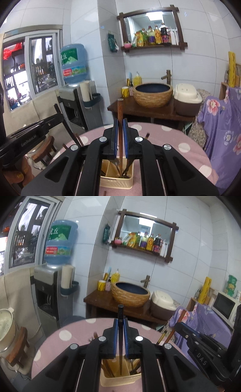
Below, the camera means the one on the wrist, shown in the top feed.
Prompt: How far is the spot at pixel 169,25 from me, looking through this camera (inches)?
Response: approximately 26.8 in

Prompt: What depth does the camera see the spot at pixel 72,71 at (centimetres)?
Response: approximately 75.2 cm

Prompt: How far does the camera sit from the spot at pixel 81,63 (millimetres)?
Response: approximately 799 mm

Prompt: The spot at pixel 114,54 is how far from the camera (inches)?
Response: approximately 37.3 in

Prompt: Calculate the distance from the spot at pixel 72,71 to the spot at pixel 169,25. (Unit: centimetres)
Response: approximately 113.6 cm

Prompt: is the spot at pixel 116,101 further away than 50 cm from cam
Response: yes

